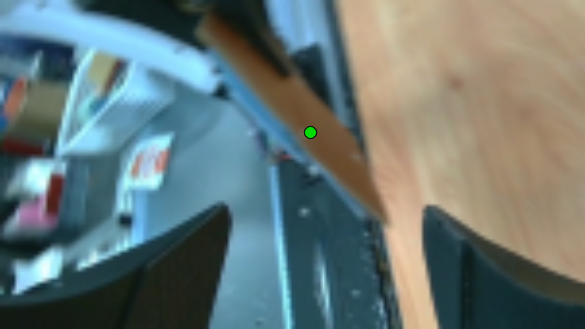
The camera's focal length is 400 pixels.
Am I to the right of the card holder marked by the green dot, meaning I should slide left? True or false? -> True.
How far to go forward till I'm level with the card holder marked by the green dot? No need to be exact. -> Roughly 7 cm.
